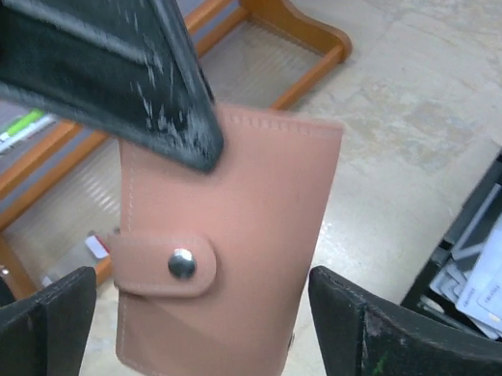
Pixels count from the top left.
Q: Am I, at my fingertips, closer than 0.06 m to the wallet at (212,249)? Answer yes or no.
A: yes
